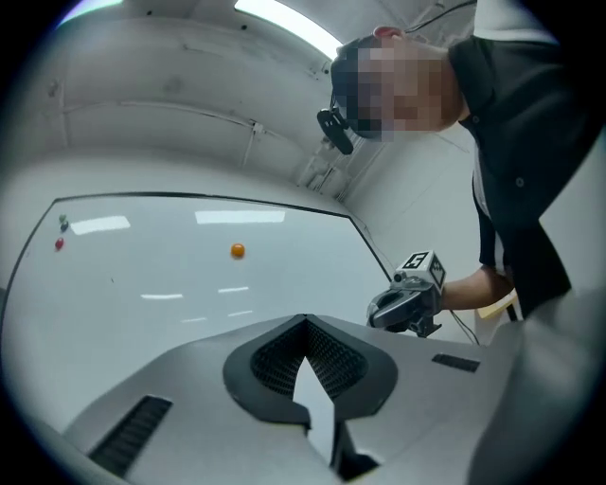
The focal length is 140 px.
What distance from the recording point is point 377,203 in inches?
81.62

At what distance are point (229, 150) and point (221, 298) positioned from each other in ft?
5.756

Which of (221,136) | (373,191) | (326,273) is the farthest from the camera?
(373,191)

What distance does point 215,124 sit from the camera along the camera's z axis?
108.1cm

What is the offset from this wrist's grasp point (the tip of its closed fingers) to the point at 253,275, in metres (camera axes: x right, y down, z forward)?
(-0.114, 0.015, 0.176)

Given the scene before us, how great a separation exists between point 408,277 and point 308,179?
6.727 ft

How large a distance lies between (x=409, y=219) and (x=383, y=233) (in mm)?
417

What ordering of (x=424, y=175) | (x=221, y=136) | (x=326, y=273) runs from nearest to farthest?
(x=326, y=273)
(x=221, y=136)
(x=424, y=175)

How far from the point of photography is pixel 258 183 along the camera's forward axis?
58.23 inches

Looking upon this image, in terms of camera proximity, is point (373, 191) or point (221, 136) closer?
point (221, 136)

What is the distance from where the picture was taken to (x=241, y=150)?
1.406 metres

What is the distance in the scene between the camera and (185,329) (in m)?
0.168

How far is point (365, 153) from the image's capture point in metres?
2.005

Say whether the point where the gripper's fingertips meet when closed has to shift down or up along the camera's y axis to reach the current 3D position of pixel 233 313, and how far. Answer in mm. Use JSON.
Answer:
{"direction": "down", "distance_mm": 70}

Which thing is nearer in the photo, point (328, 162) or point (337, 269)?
point (337, 269)

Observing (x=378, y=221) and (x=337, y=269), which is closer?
(x=337, y=269)

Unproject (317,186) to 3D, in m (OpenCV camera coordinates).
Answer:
(0.214, -0.890, 2.150)

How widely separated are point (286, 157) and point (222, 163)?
0.783 meters

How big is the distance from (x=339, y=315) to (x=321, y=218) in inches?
14.26

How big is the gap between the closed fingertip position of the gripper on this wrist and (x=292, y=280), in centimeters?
21.6

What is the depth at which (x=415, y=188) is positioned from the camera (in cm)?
163.1

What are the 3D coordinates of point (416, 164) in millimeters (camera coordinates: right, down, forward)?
(1615, -1132, 1597)

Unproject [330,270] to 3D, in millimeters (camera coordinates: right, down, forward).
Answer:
(77, 79, 399)

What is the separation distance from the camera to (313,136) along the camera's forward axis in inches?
64.02

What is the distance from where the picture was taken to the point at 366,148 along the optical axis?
1944 millimetres

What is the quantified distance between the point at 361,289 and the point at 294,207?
0.358 meters

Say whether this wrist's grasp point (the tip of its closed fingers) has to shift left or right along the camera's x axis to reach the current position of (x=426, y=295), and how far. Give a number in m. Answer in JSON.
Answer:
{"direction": "right", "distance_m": 0.206}
